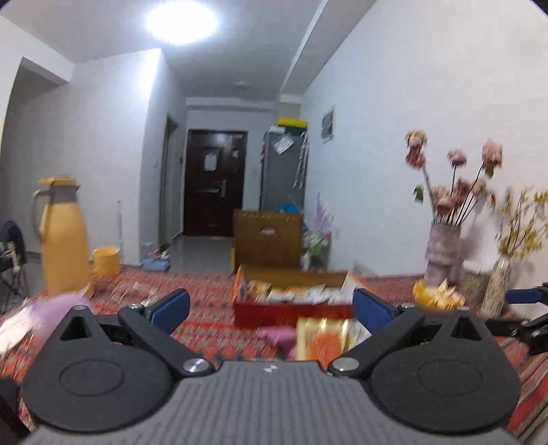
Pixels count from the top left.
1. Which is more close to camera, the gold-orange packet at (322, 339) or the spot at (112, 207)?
gold-orange packet at (322, 339)
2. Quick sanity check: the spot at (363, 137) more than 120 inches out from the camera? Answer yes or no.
no
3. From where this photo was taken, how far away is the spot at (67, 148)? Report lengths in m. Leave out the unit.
2.310
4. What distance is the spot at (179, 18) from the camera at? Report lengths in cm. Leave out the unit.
175.9
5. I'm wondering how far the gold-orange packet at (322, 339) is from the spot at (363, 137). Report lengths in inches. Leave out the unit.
64.4
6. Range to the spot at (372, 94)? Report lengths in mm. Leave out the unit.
1515
